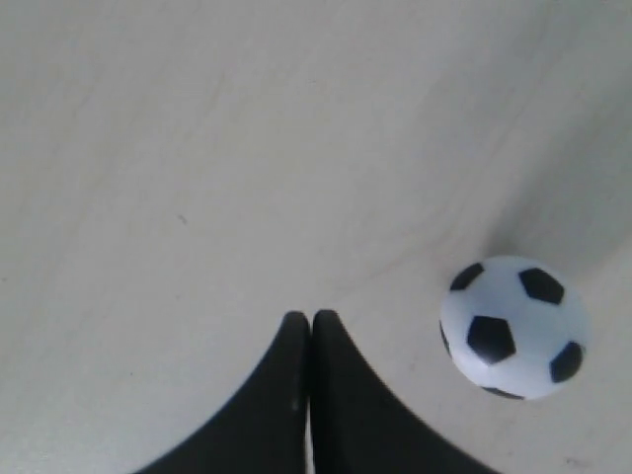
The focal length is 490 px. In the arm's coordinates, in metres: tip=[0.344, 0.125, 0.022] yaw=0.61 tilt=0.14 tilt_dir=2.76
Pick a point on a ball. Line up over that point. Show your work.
Ball: at (514, 321)
Spot straight below the gripper: (319, 297)
Gap right in the picture ≈ 0.046 m
Gap up in the picture ≈ 0.012 m (measured parallel to the ground, though from here the point appears below the landing spot)
Picture right, in the arm's axes = (cos(yaw), sin(yaw)) = (cos(0.61), sin(0.61)) = (0.820, 0.573)
Picture up, in the arm's axes = (-sin(yaw), cos(yaw)) = (-0.573, 0.820)
Move = gap right × picture right + gap up × picture up = 0.046 × (0.820, 0.573) + 0.012 × (-0.573, 0.820) = (0.031, 0.036) m
Goal = tip + move = (0.344, 0.125) + (0.031, 0.036) = (0.375, 0.161) m
Distance to move = √(0.031² + 0.036²) = 0.048 m
Lined up before the move (within 0.02 m)? 0.048 ≥ 0.02, so no
